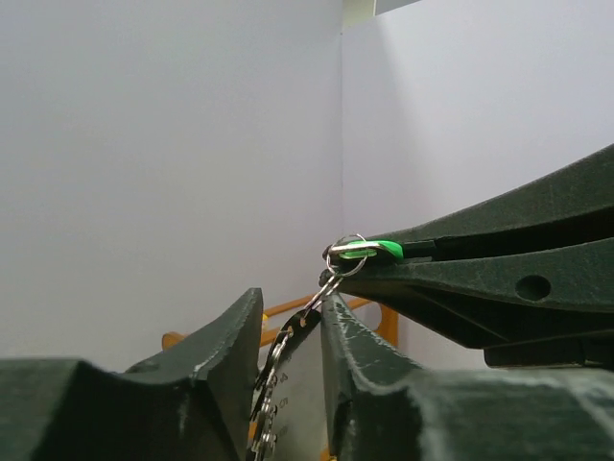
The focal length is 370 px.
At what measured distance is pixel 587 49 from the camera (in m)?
0.622

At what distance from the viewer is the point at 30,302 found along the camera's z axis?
496mm

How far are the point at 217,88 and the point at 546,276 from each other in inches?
27.00

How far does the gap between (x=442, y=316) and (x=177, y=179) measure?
572 mm

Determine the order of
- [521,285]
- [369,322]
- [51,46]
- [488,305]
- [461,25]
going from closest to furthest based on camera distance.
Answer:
[521,285] < [488,305] < [51,46] < [461,25] < [369,322]

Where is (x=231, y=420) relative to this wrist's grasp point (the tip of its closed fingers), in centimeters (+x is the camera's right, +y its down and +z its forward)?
(-1.0, 1.7, -6.6)

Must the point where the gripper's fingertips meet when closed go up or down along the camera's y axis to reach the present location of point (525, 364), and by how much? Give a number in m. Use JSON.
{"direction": "down", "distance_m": 0.026}

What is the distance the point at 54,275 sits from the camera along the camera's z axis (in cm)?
51.4

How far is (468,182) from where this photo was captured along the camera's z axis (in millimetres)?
764

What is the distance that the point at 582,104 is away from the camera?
630 millimetres

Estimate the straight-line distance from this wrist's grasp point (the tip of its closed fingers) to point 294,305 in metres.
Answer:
0.574

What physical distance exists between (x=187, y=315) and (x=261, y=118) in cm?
41.4

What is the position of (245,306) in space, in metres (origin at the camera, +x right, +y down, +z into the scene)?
(-0.021, 0.023, 0.119)

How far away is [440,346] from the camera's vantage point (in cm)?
82.8

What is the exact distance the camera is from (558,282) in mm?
108

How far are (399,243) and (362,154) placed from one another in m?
0.821

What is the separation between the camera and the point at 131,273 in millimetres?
594

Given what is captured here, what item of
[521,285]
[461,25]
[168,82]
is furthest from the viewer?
[461,25]

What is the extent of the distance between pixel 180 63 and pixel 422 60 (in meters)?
0.509

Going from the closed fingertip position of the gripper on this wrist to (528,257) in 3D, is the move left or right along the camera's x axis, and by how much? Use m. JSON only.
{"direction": "right", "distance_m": 0.076}

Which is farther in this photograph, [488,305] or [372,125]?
[372,125]

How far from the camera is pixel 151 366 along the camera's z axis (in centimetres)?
7.3

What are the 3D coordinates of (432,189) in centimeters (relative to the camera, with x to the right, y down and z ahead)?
(26.4, -9.6, 81.6)

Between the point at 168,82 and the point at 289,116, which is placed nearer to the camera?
the point at 168,82

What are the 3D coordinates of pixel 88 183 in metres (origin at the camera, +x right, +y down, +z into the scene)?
(-0.325, -0.073, 0.540)

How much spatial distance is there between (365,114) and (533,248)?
85.3 centimetres

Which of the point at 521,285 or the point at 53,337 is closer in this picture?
the point at 521,285
